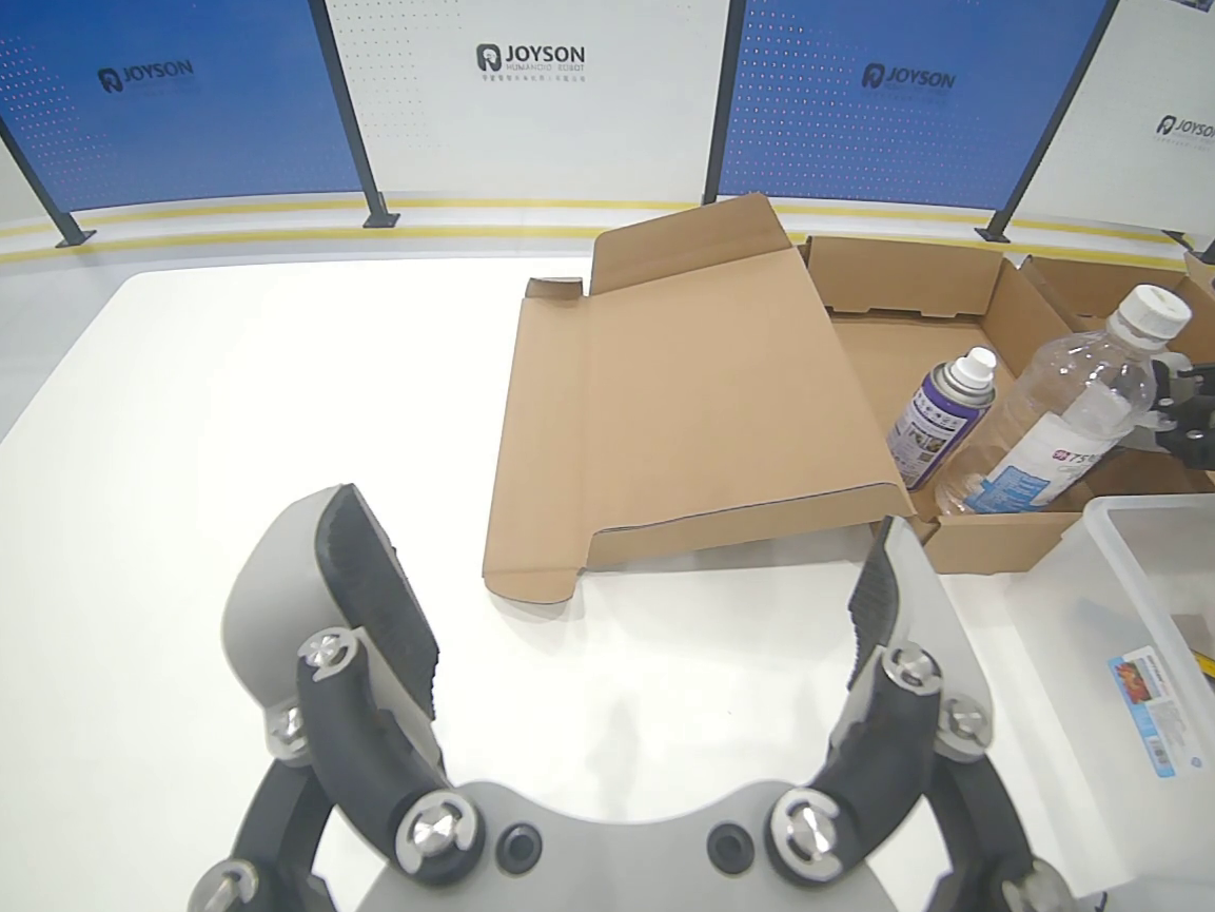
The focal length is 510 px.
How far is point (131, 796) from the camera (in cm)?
24.6
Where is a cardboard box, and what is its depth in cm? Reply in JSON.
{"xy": [688, 406], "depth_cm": 38.2}
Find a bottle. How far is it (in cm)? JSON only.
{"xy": [1085, 387], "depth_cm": 27.0}
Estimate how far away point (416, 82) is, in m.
1.80
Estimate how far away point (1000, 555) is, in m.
0.32
